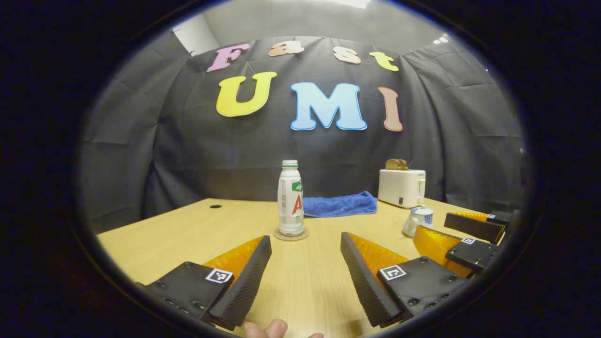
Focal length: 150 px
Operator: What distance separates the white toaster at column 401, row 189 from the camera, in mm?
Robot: 543 mm
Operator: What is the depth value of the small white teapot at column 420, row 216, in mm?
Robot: 261 mm
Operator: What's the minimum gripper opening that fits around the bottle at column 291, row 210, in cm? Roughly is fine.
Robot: 6 cm
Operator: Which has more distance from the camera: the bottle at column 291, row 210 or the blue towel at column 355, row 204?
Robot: The blue towel
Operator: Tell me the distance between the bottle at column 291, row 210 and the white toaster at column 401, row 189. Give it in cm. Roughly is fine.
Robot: 48 cm
